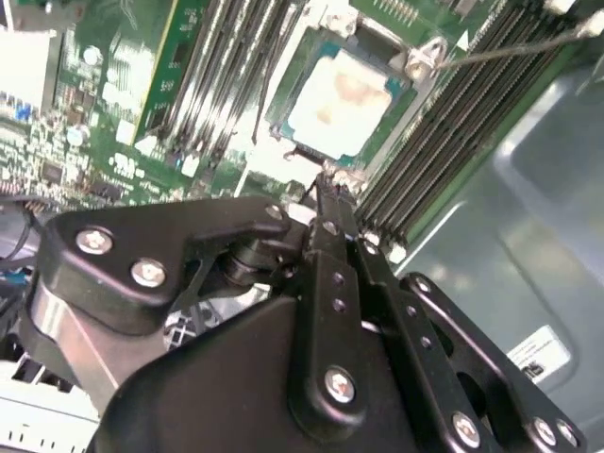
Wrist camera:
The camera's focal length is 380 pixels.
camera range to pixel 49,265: 2.6 inches
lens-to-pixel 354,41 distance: 7.0 inches
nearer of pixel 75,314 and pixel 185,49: Pixel 75,314
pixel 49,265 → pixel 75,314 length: 0.4 inches
